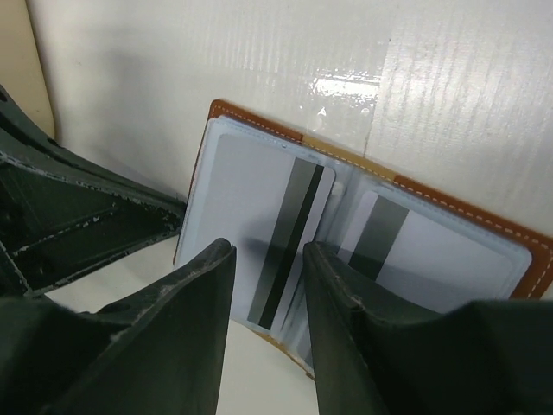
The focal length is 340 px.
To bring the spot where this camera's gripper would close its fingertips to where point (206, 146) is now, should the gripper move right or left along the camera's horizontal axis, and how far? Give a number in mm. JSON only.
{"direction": "left", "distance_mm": 32}

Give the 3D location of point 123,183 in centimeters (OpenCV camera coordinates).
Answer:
(-7.9, -1.1, 17.8)

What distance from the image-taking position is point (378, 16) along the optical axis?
12.9cm

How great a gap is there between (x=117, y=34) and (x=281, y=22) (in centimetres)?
12.2

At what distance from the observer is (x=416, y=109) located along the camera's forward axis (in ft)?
0.41

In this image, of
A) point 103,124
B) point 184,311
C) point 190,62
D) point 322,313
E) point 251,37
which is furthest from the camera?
point 103,124

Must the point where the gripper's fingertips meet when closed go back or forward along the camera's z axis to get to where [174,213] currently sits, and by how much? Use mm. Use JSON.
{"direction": "forward", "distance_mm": 34}

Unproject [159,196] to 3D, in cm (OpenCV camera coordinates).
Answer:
(-6.3, -0.4, 18.4)

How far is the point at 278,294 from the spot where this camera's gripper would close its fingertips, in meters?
0.03

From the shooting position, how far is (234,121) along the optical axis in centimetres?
16.5

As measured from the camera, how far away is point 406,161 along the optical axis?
130 mm

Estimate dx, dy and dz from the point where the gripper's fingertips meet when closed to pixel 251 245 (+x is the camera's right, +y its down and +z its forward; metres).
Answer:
(-0.008, 0.001, 0.015)

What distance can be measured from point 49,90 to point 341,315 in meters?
0.29

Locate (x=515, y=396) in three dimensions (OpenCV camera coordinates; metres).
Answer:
(0.020, 0.016, 0.028)

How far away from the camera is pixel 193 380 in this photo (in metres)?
0.08

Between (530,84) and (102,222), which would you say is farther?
(102,222)

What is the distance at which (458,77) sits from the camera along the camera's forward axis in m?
0.12

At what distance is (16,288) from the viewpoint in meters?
0.16

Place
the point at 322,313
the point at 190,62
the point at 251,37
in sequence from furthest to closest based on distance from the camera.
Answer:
the point at 190,62
the point at 251,37
the point at 322,313

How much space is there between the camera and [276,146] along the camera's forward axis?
0.496 ft

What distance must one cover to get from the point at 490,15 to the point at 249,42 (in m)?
0.10

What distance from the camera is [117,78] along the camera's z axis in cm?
21.8

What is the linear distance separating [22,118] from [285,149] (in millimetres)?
138

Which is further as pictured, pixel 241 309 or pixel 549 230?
pixel 241 309

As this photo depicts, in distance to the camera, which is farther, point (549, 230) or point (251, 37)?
point (251, 37)

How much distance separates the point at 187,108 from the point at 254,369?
0.486 ft
